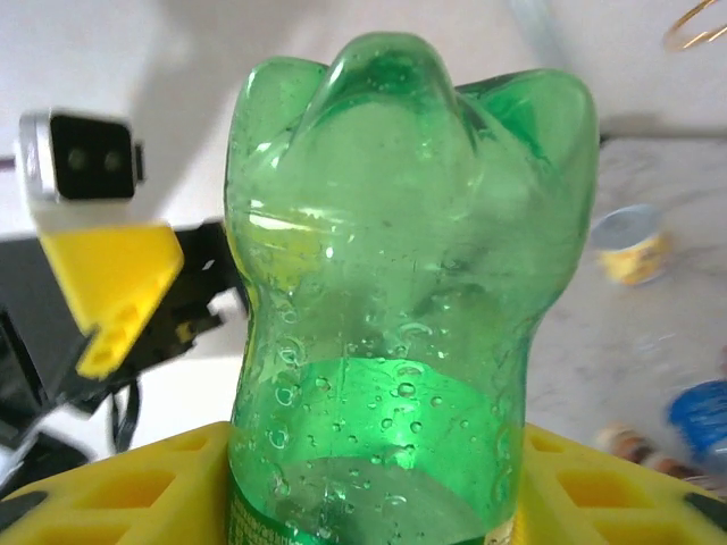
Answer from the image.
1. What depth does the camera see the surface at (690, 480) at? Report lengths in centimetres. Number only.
32.5
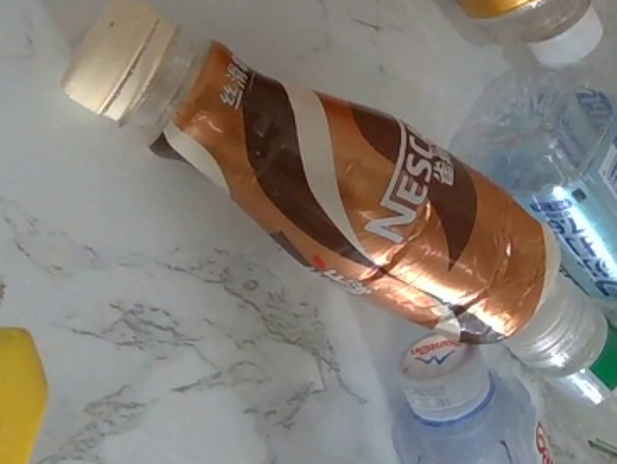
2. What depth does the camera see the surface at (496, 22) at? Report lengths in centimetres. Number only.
25.0
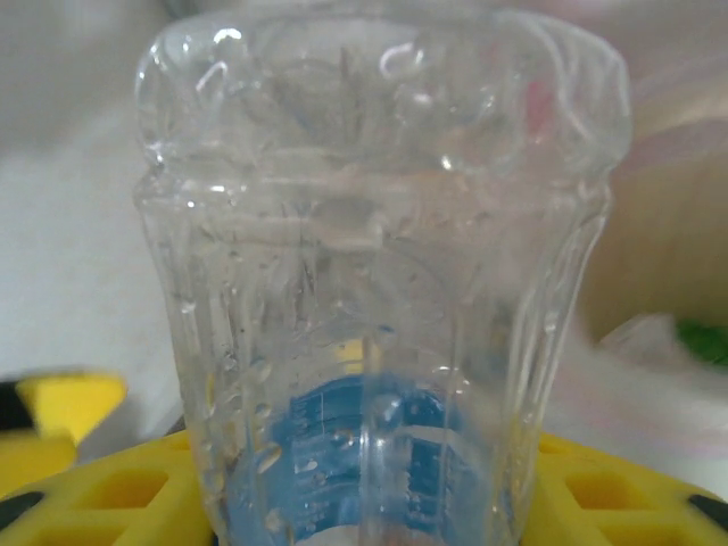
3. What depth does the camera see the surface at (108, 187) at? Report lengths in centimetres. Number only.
68.7
